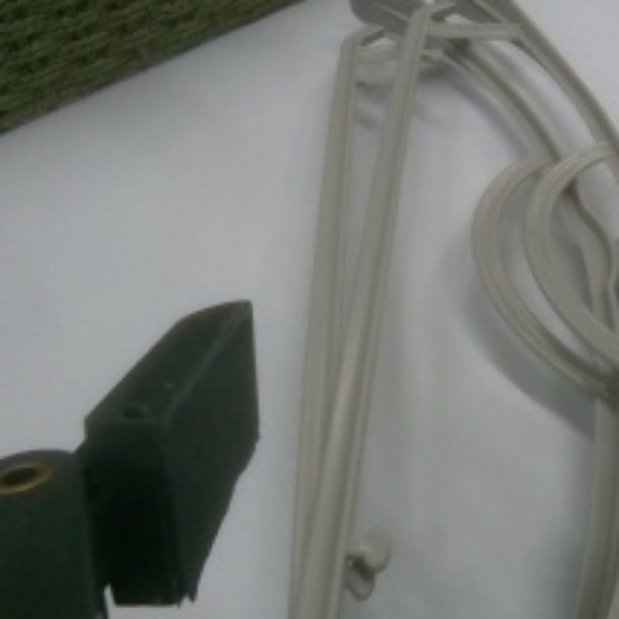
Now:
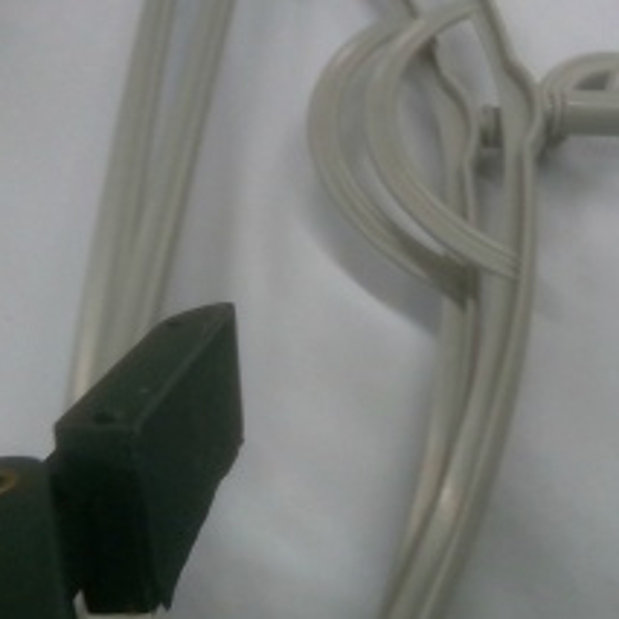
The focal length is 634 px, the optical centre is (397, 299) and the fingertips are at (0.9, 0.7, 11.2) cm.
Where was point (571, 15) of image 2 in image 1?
out of view
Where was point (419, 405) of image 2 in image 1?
[576, 492]
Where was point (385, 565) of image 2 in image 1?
out of view
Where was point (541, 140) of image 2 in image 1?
out of view
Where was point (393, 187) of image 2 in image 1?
[546, 288]
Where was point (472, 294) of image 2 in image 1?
out of view
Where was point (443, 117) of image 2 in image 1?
[585, 245]
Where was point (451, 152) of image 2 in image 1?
[596, 277]
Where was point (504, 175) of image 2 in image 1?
out of view
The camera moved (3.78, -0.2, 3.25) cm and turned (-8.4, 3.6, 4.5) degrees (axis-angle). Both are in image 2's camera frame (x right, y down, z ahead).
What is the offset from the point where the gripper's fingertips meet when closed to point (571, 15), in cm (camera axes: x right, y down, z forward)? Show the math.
Match in image 1: out of view, so can't triangulate
Depth ≈ 24.2 cm
Right of the camera = (x - centre x) × depth / focal length = (571 - 397) × 24.2 / 634 = 6.6 cm
Down from the camera = (y - centre y) × depth / focal length = (15 - 299) × 24.2 / 634 = -10.8 cm
Offset = (right, down, depth) - fingertips = (6.6, -10.8, 24.2) - (0.9, 0.7, 11.2) = (5.7, -11.5, 13.0) cm
Would closing now pinch that exact spot? no
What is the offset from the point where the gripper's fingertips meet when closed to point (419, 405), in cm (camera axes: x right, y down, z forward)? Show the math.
Match in image 1: (576, 492)
Lens distortion: small
Corrected for the turn = (576, 492) rotated by (8.4, -3.6, -4.5) degrees = (539, 380)
Disparity in x = 539 - 419 = 120 px
Pixels from centre = 539 - 397 = 142 px
Depth = (focal length × move right - pixels from centre × move ahead) / disparity = (634 × 3.78 - 142 × 3.25) / 120 = (2396.52 - 461.5) / 120 = 1935.02 / 120 = 16.1 cm
Right of the camera = (x - centre x) × depth / focal length = (419 - 397) × 16.1 / 634 = 0.6 cm
Down from the camera = (y - centre y) × depth / focal length = (405 - 299) × 16.1 / 634 = 2.7 cm
Offset = (right, down, depth) - fingertips = (0.6, 2.7, 16.1) - (0.9, 0.7, 11.2) = (-0.3, 2.0, 4.9) cm
Would closing now pinch that exact spot? no
